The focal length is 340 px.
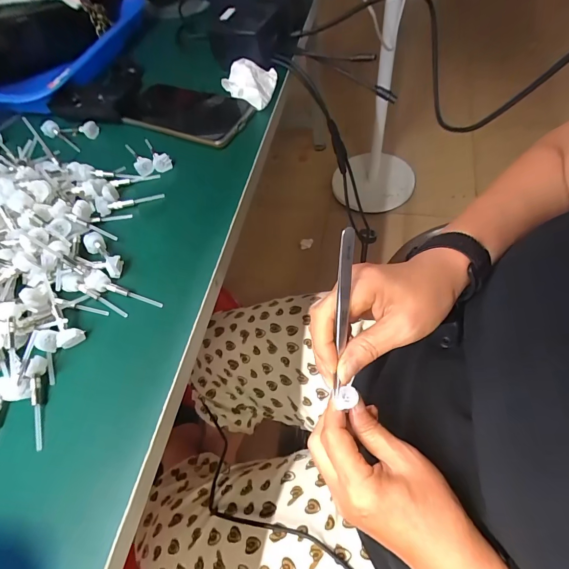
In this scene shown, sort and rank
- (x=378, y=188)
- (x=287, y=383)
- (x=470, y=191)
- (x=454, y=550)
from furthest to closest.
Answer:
1. (x=470, y=191)
2. (x=378, y=188)
3. (x=287, y=383)
4. (x=454, y=550)

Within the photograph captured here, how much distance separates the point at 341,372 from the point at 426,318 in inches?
2.82

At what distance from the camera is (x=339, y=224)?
4.189 ft

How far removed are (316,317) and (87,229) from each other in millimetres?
241

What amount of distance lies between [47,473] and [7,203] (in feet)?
0.803

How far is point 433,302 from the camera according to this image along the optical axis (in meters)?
0.249

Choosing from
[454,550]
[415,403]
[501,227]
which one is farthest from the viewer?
[415,403]

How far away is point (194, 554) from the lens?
40.1 cm

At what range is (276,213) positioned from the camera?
46.28 inches

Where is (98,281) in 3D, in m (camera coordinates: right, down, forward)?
(-0.160, -0.003, 0.295)

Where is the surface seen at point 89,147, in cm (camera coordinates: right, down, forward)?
(-23.7, -16.7, 41.7)

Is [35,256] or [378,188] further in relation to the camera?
[378,188]

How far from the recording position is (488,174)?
1.349 meters

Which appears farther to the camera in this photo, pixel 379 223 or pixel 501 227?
pixel 379 223

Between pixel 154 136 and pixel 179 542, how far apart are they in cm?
48.7

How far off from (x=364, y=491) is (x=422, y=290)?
14.1 centimetres

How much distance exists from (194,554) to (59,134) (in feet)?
1.754

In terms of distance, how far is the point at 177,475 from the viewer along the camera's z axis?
0.552 metres

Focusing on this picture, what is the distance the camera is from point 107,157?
1.319 ft

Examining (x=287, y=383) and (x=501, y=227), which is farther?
(x=287, y=383)

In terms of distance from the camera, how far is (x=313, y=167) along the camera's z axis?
1.327 metres

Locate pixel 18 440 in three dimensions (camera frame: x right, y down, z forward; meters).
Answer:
(-0.193, 0.114, 0.249)

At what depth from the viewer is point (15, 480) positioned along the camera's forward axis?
0.236 metres
